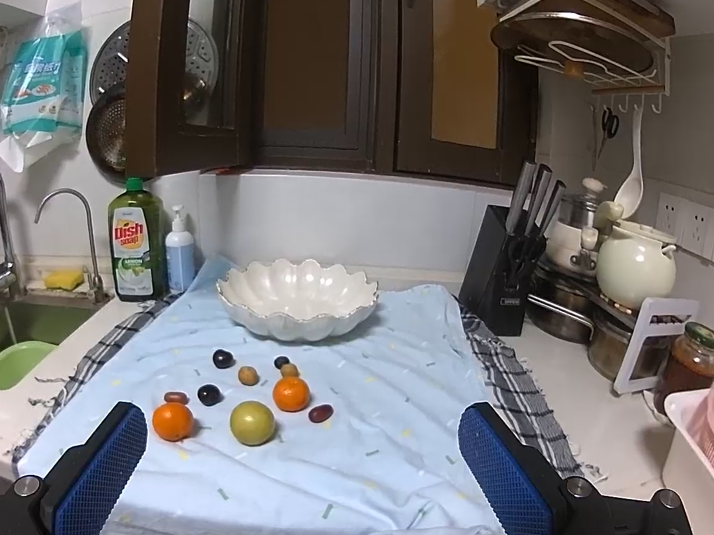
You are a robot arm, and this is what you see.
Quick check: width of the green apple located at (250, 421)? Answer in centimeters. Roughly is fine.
roughly 5 cm
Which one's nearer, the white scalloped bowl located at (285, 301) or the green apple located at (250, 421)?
The green apple is in front.
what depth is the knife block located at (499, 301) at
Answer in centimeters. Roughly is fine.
I'd say 64 cm.
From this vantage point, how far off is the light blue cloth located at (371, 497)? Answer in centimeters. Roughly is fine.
Depth: 32 cm.
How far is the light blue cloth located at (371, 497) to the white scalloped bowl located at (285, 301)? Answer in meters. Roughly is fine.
approx 0.49 m
